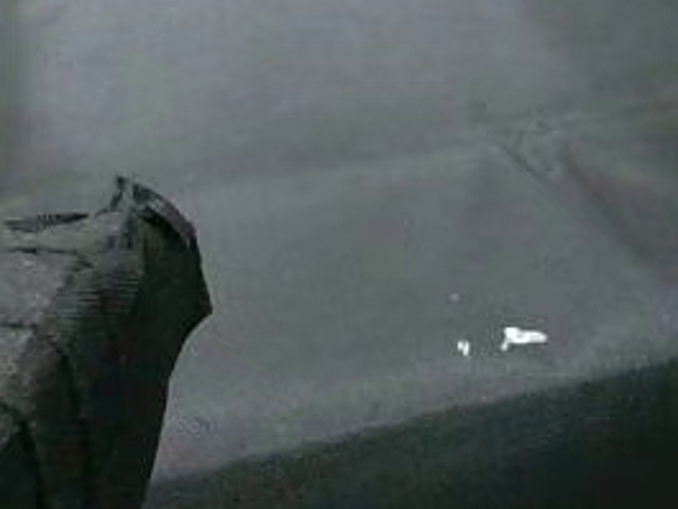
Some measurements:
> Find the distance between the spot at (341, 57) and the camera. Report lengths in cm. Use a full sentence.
The estimated depth of the spot at (341, 57) from the camera is 25.5 centimeters.
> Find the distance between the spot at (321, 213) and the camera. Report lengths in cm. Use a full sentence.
The estimated depth of the spot at (321, 213) from the camera is 21.6 centimeters.
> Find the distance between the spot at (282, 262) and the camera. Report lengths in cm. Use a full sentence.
The estimated depth of the spot at (282, 262) from the camera is 20.7 centimeters.
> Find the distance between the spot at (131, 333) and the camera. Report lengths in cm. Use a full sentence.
The estimated depth of the spot at (131, 333) from the camera is 8.9 centimeters.
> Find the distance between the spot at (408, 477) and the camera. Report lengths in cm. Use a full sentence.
The estimated depth of the spot at (408, 477) from the camera is 17.4 centimeters.
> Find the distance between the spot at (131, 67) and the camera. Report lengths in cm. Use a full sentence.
The estimated depth of the spot at (131, 67) from the camera is 26.0 centimeters.
